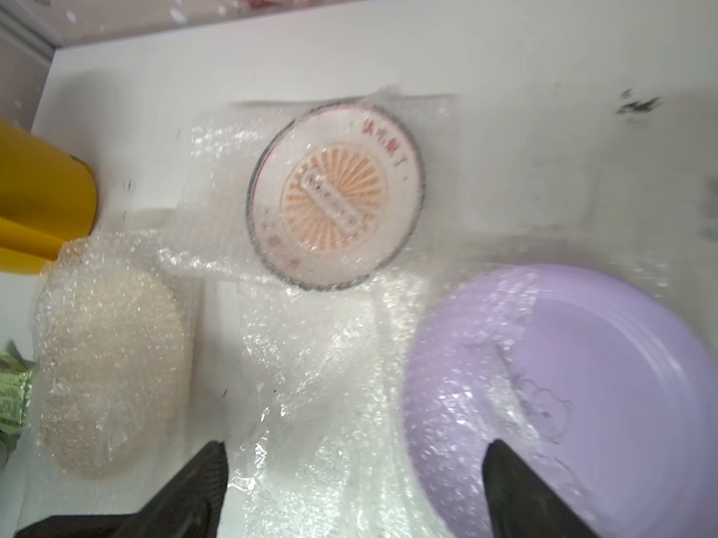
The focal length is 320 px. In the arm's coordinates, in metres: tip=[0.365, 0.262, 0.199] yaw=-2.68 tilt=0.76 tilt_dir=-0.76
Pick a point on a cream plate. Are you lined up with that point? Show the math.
Cream plate: at (113, 367)
Spot straight below the gripper: (425, 395)
Offset right in the image ≈ -0.299 m
Offset up in the image ≈ 0.016 m
Image right, in the arm's axes = (cos(yaw), sin(yaw)) = (cos(-2.68), sin(-2.68)) = (-0.895, -0.445)
Image up, in the arm's axes = (-sin(yaw), cos(yaw)) = (0.445, -0.895)
Move = offset right × image right + offset up × image up = -0.299 × (-0.895, -0.445) + 0.016 × (0.445, -0.895) = (0.275, 0.119) m
Target = tip + move = (0.365, 0.262) + (0.275, 0.119) = (0.640, 0.381) m
Distance to move = √(0.275² + 0.119²) = 0.300 m
Lined up (within 0.02 m)? 0.300 ≥ 0.02, so no
